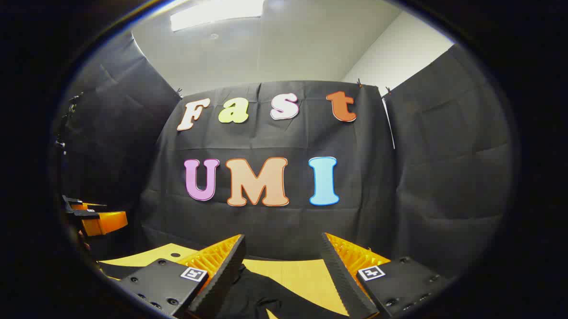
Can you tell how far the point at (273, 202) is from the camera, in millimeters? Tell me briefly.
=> Roughly 820 mm.
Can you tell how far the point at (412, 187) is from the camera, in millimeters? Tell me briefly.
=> Roughly 671 mm.
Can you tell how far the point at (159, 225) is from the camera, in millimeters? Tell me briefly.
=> Roughly 806 mm.
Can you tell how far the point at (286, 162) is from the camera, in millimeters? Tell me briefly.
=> Roughly 879 mm.
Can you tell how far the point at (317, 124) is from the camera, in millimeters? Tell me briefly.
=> Roughly 936 mm.
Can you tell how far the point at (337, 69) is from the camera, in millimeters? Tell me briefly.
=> Roughly 1983 mm.
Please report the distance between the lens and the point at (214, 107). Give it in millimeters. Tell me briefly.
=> Roughly 1071 mm.
